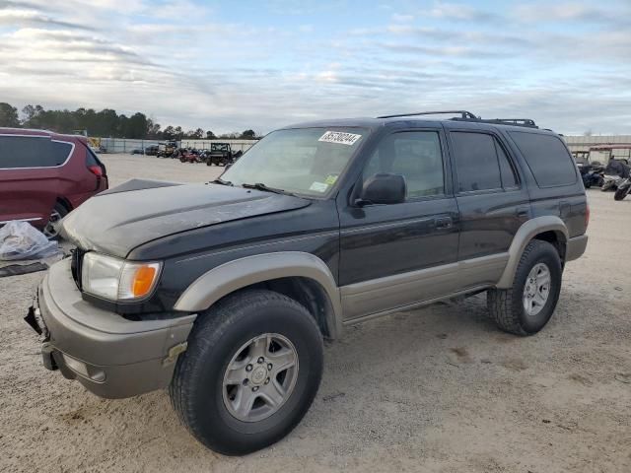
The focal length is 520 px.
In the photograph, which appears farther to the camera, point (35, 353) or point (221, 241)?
point (35, 353)

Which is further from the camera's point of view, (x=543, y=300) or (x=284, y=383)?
(x=543, y=300)

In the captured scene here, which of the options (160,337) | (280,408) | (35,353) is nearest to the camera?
(160,337)

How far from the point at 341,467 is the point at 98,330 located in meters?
1.43

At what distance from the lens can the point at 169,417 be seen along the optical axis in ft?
10.5

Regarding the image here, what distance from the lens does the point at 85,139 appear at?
8.19 meters

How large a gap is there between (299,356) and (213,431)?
2.01ft

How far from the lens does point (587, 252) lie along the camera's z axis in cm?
842

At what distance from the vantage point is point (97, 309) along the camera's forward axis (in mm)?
2619

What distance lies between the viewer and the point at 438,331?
15.9 feet

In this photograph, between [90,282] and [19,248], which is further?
[19,248]

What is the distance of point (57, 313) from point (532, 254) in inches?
148

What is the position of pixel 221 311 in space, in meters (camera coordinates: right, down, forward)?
(-0.49, 0.39, 2.70)

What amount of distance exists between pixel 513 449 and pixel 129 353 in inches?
84.3

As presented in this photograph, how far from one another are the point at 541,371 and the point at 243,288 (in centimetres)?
253

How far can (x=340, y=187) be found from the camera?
3.29 metres

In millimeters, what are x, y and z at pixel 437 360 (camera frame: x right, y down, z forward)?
(975, 991, 4176)

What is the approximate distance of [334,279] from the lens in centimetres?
319

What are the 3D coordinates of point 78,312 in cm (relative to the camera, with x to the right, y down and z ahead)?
(-119, 38, 261)

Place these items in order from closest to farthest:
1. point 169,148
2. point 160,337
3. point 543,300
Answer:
point 160,337
point 543,300
point 169,148

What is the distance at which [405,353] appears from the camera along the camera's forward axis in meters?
4.30

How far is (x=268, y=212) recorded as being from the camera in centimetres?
297

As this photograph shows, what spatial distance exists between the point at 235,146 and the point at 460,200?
2180 inches
